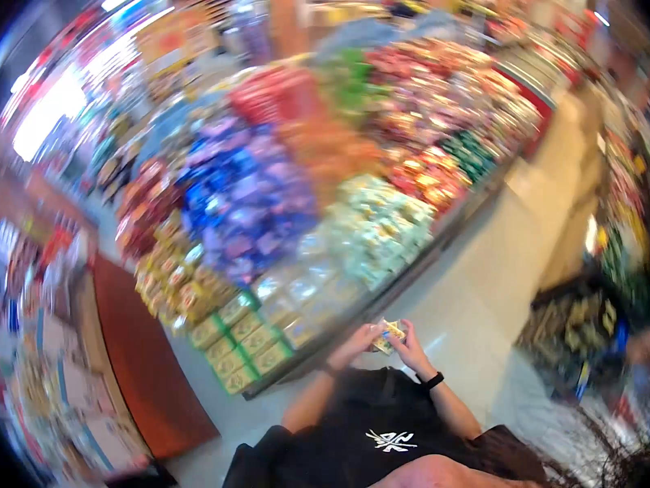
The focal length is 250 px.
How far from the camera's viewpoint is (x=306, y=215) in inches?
28.65

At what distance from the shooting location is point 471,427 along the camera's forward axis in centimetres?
37.1

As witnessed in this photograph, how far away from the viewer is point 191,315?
65.5cm

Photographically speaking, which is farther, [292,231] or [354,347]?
[292,231]

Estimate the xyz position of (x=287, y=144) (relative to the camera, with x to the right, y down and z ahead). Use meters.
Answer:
(-0.110, -0.286, 0.674)

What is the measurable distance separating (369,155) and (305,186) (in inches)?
11.72

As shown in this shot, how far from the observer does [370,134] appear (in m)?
0.850

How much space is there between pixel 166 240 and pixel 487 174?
1.262 metres

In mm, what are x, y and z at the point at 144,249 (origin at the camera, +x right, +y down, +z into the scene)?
(-572, 18, 636)

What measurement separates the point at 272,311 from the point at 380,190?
492 millimetres

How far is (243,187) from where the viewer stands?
2.044ft

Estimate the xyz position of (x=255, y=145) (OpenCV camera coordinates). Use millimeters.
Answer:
(-194, -273, 638)

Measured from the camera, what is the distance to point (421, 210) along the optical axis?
692 mm

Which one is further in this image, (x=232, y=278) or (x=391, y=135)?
(x=391, y=135)

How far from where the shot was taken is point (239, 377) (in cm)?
67.3

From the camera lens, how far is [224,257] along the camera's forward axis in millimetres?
671

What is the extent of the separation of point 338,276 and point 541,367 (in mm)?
1402

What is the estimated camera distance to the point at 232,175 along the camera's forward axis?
0.606 metres

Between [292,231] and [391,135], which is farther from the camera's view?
[391,135]

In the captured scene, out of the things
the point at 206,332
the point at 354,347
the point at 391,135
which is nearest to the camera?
the point at 354,347

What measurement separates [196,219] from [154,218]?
0.540ft

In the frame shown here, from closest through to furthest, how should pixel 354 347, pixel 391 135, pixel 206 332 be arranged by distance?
pixel 354 347
pixel 206 332
pixel 391 135

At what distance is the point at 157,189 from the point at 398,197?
0.727m
